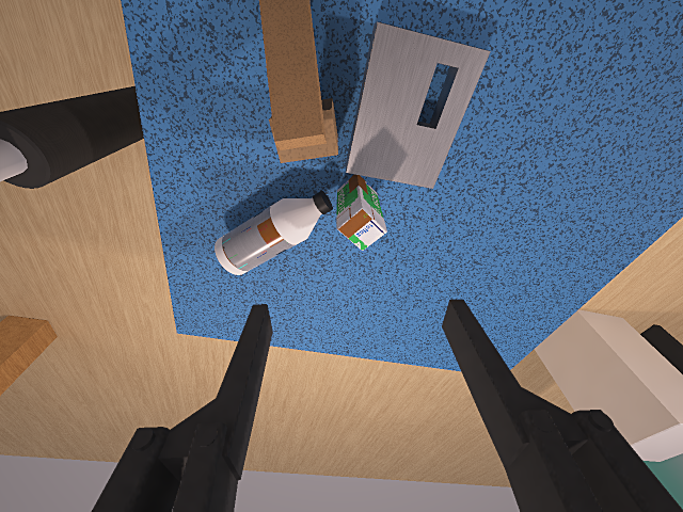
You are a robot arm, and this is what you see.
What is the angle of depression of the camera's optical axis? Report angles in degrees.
53 degrees.
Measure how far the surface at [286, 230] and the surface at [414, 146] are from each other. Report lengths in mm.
194 mm.
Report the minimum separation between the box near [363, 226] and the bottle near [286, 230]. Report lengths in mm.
12 mm.
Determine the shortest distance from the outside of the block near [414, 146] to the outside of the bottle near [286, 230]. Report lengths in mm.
41 mm.
